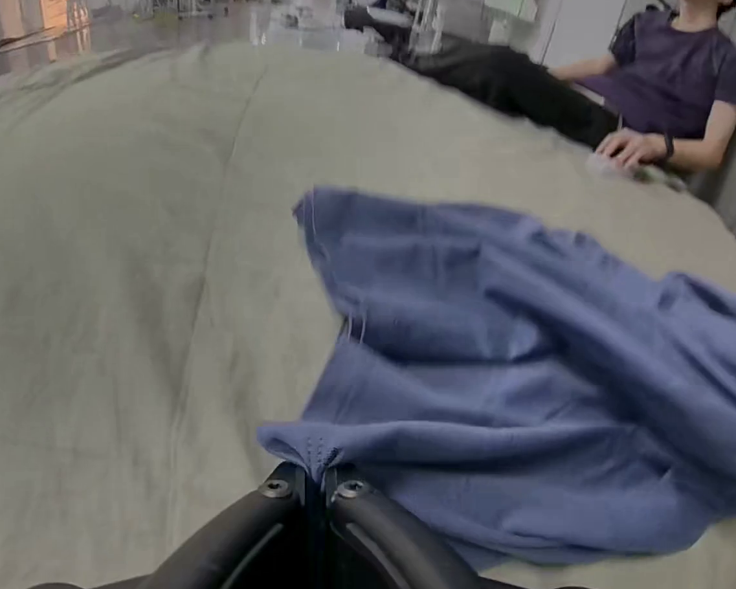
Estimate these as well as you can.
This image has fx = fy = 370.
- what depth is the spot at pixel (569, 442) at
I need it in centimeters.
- ~16.6 centimetres.
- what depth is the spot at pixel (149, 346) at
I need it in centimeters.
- ~17.9 centimetres.
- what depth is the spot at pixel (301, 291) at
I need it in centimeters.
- ~23.0 centimetres.
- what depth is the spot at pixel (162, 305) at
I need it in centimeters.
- ~19.9 centimetres.
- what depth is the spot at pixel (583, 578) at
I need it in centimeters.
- ~13.4 centimetres.
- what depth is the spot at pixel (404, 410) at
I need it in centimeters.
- ~17.7 centimetres.
